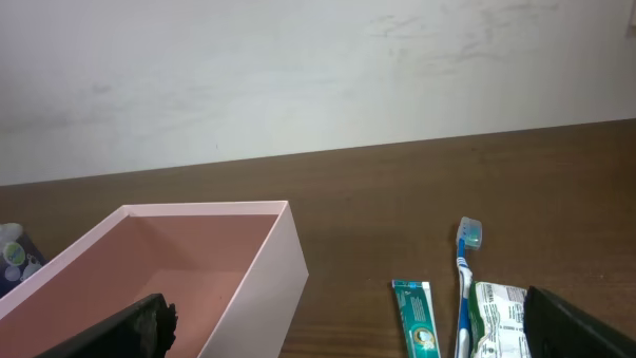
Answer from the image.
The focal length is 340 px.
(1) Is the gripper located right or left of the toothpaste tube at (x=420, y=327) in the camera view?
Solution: left
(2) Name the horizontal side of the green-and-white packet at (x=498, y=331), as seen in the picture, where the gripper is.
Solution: left
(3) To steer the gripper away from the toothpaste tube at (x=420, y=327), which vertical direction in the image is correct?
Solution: up
